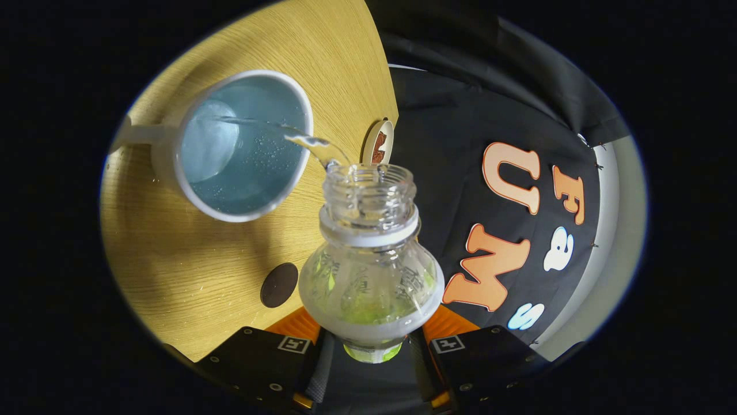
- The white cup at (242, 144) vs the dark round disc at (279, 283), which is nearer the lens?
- the white cup
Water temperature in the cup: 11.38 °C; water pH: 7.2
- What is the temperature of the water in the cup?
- 11.38 °C
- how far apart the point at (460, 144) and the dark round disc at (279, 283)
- 756 mm
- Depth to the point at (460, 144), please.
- 635 mm
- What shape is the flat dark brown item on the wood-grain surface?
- Round, like a disc
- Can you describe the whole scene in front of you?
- Water is being poured from a white cup into a clear plastic bottle held between my gripper's jaws. Behind them is a surface with a light wood grain, with a dark round disc on it. To the right is black material with orange and pale letters on it.
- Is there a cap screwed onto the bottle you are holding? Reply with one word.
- No
